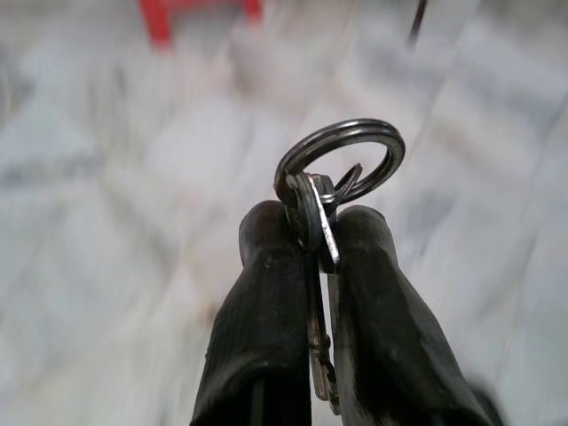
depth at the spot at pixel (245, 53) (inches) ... 39.3
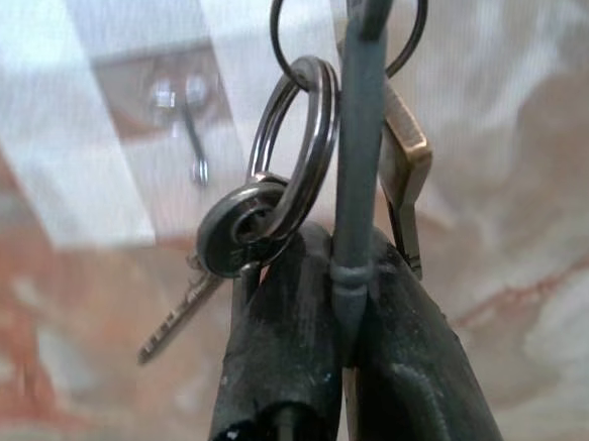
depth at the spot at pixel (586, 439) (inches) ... 9.0
